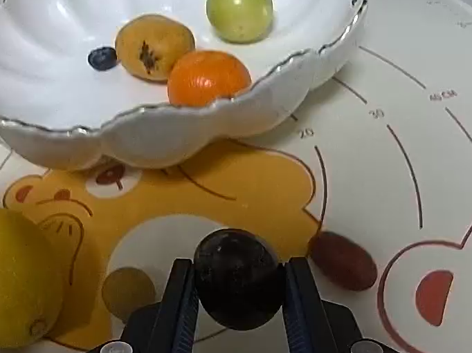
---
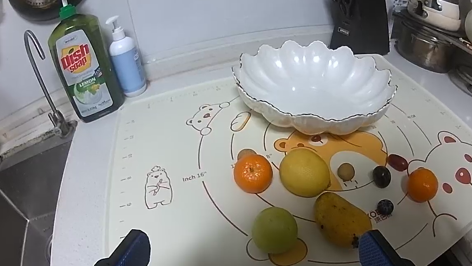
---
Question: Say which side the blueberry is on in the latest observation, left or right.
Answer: Right.

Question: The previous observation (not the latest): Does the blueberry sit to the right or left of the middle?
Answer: Left.

